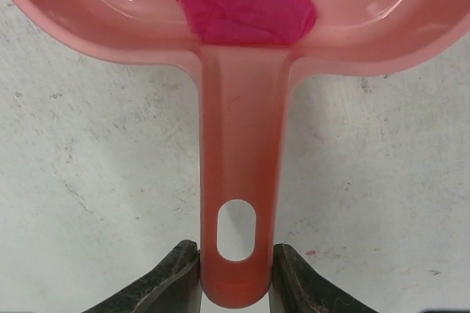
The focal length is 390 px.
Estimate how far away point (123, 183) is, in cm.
17.8
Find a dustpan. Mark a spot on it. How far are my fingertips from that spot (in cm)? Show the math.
Where the fingertips would meet: pixel (234, 249), depth: about 14.9 cm
Dustpan: pixel (237, 150), depth: about 12.1 cm
Ahead = object depth - fingertip depth = 12.1 - 14.9 = -2.8 cm
Right of the fingertips: about 0.2 cm
Down from the fingertips: about -3.5 cm
Straight-line distance = sqrt(ahead^2 + right^2 + down^2) = sqrt((-2.8)^2 + 0.2^2 + (-3.5)^2) = 4.5 cm
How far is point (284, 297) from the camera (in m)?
0.088
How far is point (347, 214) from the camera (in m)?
0.191
